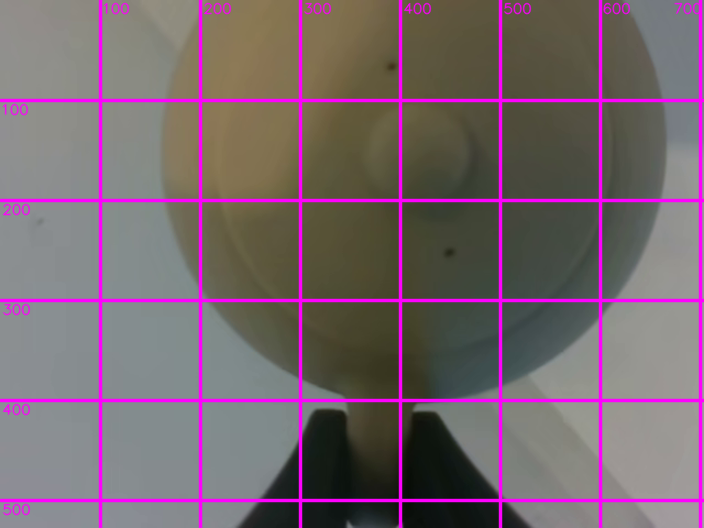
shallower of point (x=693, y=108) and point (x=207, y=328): point (x=693, y=108)
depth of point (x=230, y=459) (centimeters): 31.7
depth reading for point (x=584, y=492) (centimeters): 34.5
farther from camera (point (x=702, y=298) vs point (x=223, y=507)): point (x=223, y=507)
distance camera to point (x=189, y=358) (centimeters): 28.9
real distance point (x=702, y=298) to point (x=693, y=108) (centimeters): 8.0
